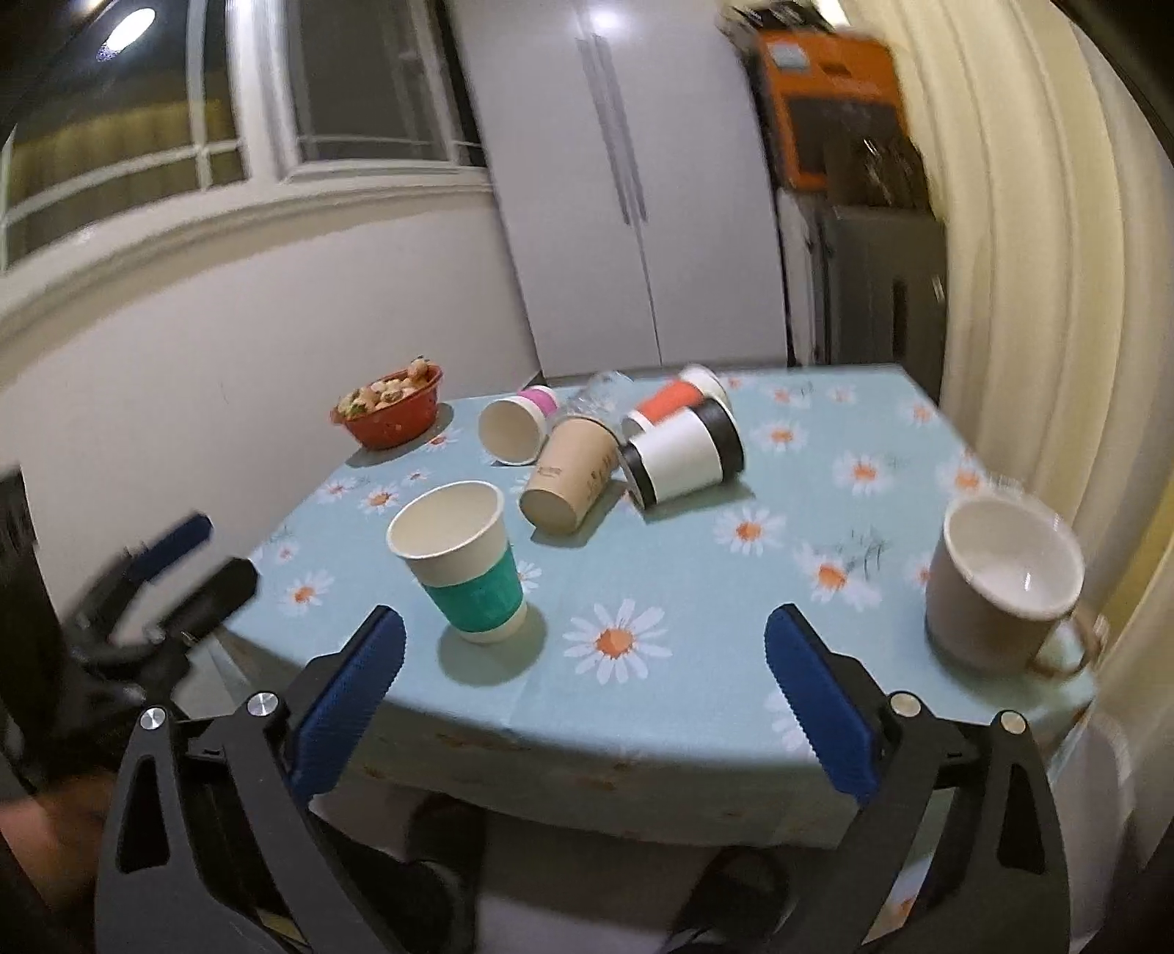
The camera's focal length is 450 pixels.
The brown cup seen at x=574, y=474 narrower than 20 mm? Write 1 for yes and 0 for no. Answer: 0
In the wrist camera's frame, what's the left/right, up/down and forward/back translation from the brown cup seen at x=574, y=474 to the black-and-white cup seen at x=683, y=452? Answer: Right 84 mm / up 17 mm / back 9 mm
